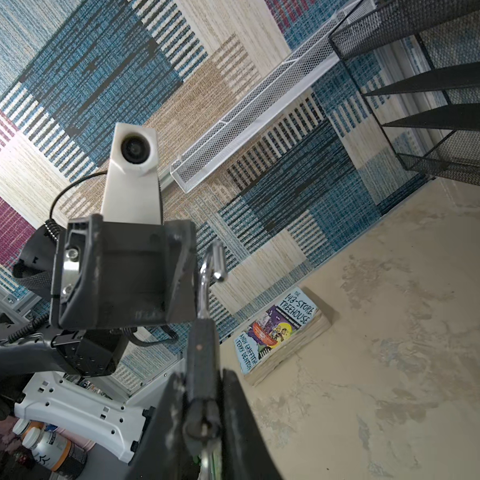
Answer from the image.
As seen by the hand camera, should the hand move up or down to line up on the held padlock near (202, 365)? Aiming the end effector at the held padlock near (202, 365) requires, in the camera image, a move up.
